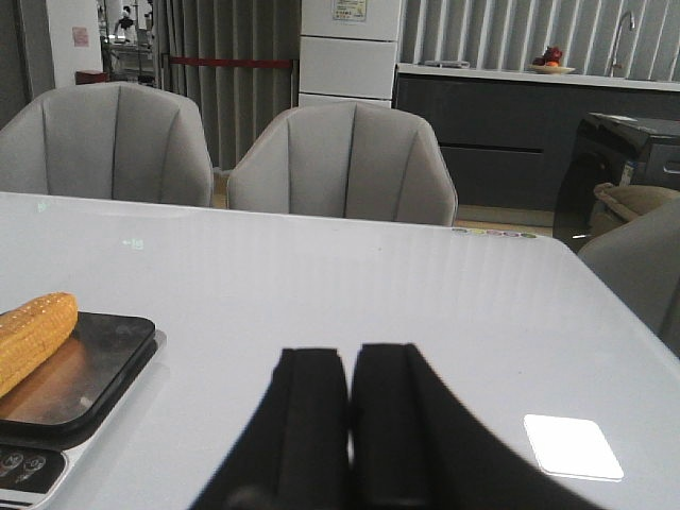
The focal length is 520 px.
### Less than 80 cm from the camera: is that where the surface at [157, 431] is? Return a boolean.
True

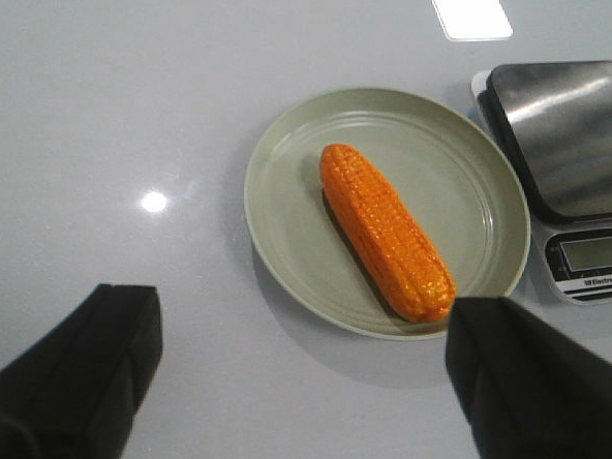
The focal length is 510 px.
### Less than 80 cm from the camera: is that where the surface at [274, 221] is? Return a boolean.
True

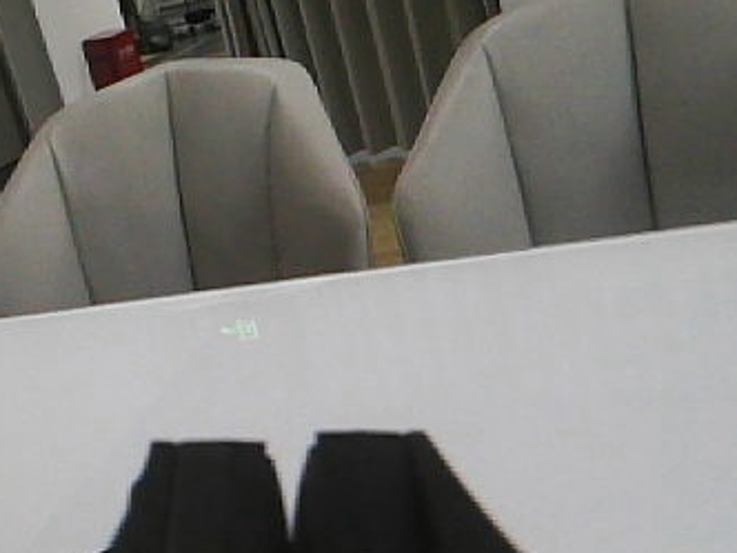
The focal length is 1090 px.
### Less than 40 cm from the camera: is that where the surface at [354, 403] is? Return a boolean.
False

